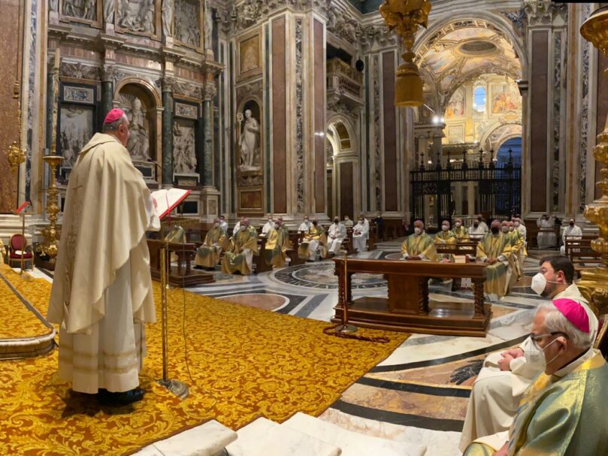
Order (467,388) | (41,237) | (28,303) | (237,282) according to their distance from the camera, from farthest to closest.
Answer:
1. (41,237)
2. (237,282)
3. (28,303)
4. (467,388)

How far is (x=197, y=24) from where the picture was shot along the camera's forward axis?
15654 mm

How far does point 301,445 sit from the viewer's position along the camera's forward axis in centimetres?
269

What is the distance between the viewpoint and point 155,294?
24.5ft

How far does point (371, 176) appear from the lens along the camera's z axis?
20.3m

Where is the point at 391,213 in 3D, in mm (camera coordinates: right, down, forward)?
(3420, -563, 20211)

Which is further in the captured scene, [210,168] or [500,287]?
[210,168]

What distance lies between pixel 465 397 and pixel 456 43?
2334 centimetres

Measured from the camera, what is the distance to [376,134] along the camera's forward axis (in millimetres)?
20171

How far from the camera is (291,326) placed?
581cm

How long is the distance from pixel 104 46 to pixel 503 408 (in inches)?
547

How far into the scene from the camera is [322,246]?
13.7m

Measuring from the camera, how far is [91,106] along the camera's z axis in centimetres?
1354

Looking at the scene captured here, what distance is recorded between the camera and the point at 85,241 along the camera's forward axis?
100 inches

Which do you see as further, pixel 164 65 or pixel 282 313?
pixel 164 65

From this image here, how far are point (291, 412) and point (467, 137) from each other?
98.8 ft

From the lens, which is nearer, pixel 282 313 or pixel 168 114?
pixel 282 313

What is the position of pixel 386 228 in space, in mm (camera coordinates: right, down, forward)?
(3185, 0, 19841)

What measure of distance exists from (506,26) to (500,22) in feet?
0.90

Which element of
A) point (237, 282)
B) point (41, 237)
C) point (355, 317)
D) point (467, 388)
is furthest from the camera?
point (41, 237)

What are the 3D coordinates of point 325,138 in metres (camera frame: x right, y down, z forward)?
(0.64, -2.77, 15.79)

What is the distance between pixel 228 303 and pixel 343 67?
45.0 feet

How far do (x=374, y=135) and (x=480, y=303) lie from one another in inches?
596
